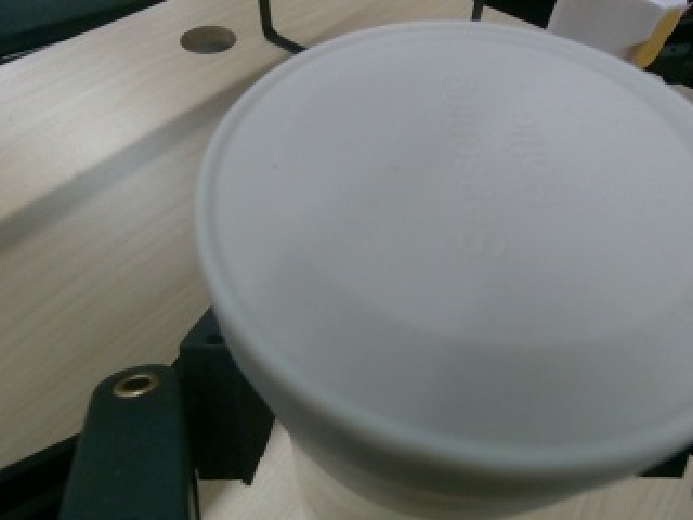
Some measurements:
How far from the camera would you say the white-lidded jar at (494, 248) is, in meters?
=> 0.067 m.
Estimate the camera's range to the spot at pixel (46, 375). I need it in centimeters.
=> 23.8 cm.
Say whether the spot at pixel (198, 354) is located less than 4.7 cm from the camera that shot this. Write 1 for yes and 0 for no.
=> 0
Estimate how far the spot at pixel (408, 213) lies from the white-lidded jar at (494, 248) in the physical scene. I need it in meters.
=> 0.014 m.
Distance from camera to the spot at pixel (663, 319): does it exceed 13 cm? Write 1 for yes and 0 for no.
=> 0
